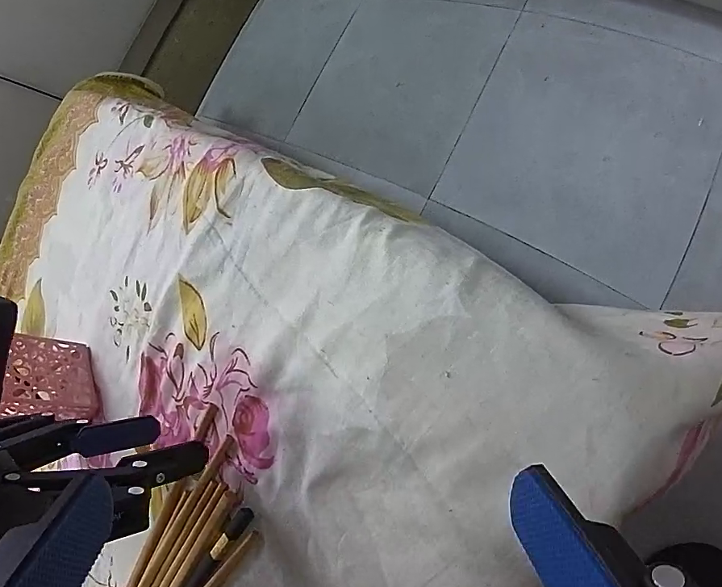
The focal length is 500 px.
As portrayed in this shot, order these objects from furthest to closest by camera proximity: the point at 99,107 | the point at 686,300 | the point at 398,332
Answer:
the point at 99,107, the point at 686,300, the point at 398,332

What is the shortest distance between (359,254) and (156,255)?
185 mm

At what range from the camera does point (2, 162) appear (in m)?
0.955

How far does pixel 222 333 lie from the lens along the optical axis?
27.6 centimetres

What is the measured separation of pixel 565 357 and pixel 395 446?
0.252 ft

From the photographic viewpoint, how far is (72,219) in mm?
464

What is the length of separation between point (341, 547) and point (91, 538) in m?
0.138

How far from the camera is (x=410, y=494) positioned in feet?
0.612

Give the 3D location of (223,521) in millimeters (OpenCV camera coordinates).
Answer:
(-75, 125, 246)

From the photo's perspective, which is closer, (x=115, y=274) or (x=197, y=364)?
(x=197, y=364)

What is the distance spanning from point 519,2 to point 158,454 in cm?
65.7

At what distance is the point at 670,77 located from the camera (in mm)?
434

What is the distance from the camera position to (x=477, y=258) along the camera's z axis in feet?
0.681

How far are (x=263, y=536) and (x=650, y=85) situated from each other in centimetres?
56.0

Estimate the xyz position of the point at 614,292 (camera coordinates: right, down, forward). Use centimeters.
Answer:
(25.1, -0.5, 44.8)

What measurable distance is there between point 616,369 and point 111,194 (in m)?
0.427

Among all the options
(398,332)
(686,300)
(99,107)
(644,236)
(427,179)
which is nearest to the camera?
(398,332)

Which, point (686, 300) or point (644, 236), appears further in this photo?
point (644, 236)

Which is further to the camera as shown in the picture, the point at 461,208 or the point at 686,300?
the point at 461,208

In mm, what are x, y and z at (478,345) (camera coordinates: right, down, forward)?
(45, 19, 185)

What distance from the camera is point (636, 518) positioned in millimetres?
391

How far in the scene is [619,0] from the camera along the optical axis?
0.476m

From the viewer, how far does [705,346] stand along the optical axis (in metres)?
0.162
